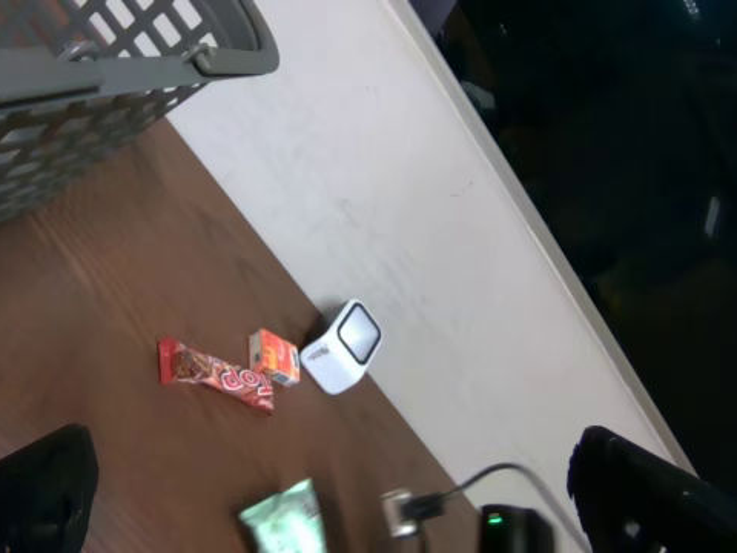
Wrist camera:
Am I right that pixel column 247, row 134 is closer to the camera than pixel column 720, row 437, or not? Yes.
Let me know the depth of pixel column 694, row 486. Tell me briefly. Roughly 2.9 in from the viewpoint.
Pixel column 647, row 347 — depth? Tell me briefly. Roughly 35.7 in from the viewpoint.
